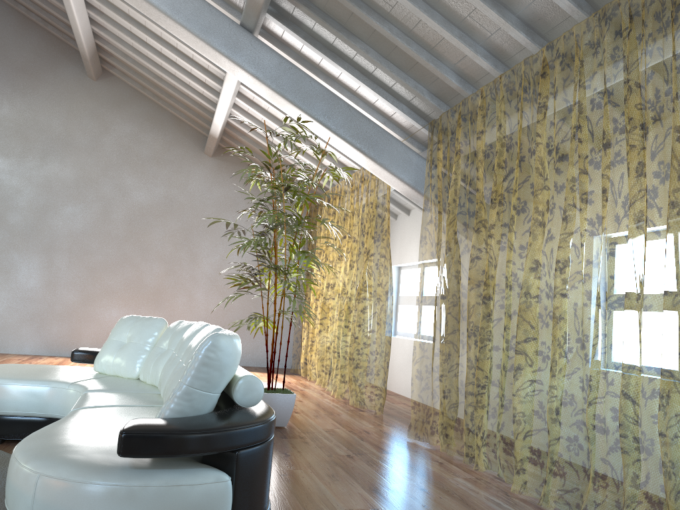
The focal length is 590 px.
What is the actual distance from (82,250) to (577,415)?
728 centimetres

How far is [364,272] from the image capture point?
2124cm

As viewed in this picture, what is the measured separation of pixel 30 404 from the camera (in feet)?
11.3

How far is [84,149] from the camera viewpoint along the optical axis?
8.70 m

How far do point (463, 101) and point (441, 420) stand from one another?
641cm

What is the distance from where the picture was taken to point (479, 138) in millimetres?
15089

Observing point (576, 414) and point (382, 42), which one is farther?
point (576, 414)

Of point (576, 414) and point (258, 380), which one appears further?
point (576, 414)

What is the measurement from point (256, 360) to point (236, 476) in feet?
24.2

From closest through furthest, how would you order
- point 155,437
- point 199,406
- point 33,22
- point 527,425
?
point 155,437 < point 199,406 < point 33,22 < point 527,425

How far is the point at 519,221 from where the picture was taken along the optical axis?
9447 mm

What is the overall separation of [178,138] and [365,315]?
11.9 m

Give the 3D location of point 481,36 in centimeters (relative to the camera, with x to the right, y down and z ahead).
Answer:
(94, -145, 391)

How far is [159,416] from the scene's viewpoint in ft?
6.69

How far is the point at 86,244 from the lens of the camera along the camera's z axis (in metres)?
8.61

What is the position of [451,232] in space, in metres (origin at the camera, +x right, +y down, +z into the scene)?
(2.95, -0.59, 15.50)

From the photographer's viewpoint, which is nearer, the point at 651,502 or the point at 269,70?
the point at 269,70

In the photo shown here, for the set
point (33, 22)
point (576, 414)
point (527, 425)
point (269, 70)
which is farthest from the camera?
point (527, 425)

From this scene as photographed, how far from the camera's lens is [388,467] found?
3.59 m

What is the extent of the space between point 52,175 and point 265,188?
123 inches

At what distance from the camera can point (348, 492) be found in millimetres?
3023

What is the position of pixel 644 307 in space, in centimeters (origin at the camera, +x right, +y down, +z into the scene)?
(388, 67, 750)

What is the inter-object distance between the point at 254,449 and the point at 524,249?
8000mm
